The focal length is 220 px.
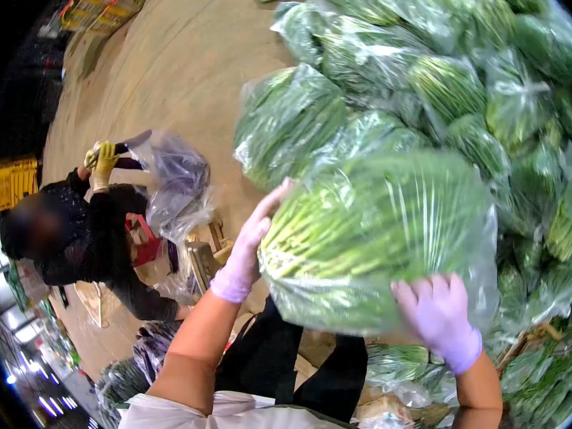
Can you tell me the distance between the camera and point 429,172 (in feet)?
0.890

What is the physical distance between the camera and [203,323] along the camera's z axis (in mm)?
268

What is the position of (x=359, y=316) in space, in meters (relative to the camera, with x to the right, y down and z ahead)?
(0.071, 0.101, 0.190)

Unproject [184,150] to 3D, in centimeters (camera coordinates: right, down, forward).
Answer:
(-46.8, -29.3, 89.9)

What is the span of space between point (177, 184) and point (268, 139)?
452 mm

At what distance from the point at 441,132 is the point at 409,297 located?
531 millimetres

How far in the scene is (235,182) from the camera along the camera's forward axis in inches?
39.23

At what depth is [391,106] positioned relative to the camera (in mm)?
600

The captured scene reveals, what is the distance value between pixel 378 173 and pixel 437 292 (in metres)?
0.160

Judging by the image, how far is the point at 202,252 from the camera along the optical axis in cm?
64.2

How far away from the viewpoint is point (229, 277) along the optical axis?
11.22 inches

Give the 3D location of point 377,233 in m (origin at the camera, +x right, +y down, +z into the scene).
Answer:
(0.105, 0.022, 0.237)

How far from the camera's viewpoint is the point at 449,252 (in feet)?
0.749

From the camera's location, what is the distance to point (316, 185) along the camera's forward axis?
0.220 metres

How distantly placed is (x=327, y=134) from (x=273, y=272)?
20.15 inches

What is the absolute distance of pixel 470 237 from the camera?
23.1 centimetres
